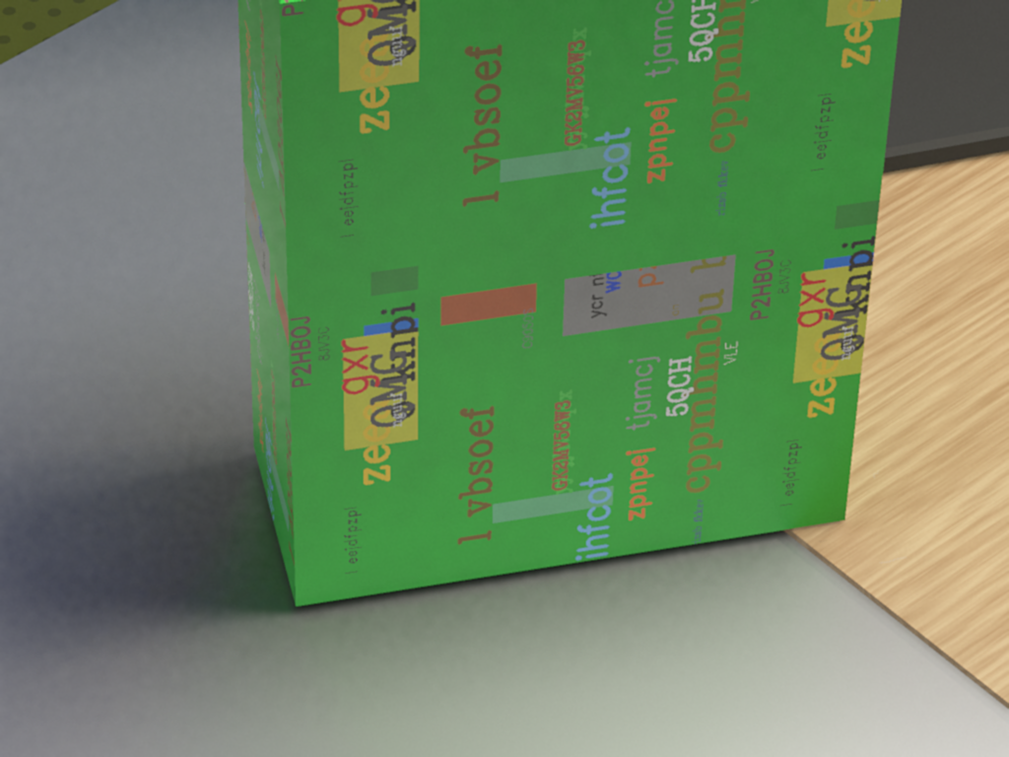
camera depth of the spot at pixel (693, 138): 1.014 meters
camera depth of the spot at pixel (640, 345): 1.060 meters
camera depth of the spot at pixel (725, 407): 1.084 meters
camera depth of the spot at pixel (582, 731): 1.072 meters
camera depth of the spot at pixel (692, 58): 0.996 meters
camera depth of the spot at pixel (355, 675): 1.085 meters
